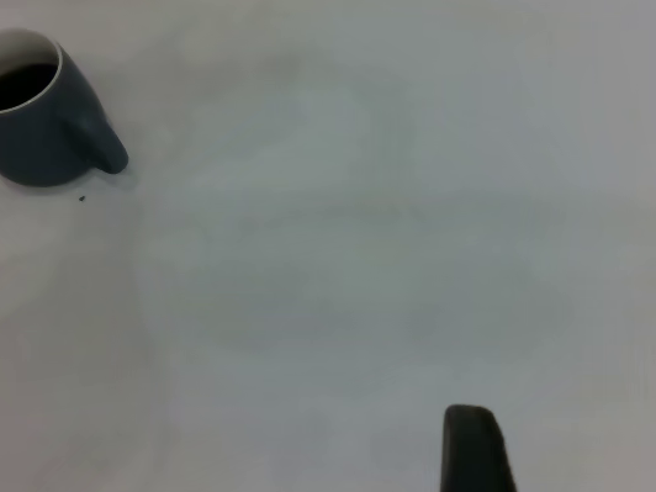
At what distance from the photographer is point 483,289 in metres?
0.47

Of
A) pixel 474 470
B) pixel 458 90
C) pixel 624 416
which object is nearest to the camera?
pixel 474 470

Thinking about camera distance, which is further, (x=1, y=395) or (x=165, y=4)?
(x=165, y=4)

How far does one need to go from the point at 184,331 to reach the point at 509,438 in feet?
0.67

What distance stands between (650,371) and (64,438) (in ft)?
1.12

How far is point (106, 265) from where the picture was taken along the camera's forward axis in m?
0.49

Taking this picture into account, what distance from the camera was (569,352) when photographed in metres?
0.45

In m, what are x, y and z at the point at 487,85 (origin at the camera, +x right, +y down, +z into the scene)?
(0.117, -0.117, 0.551)

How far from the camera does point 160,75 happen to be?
566mm

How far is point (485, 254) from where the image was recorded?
483 mm

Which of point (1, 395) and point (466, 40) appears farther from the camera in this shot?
point (466, 40)

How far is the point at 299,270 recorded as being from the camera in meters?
0.48

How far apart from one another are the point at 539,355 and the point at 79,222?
1.014ft

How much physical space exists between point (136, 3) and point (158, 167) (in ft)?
0.53

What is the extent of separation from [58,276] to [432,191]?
251 mm

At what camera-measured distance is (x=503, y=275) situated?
1.559 feet

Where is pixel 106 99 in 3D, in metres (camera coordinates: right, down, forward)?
(-0.162, -0.108, 0.557)

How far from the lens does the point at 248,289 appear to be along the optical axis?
47.7cm

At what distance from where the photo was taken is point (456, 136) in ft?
1.74

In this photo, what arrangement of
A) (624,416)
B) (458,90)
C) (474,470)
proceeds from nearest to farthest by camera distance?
(474,470) → (624,416) → (458,90)

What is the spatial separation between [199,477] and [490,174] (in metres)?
0.27

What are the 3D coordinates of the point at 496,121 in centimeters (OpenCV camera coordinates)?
(12.0, -8.9, 53.5)
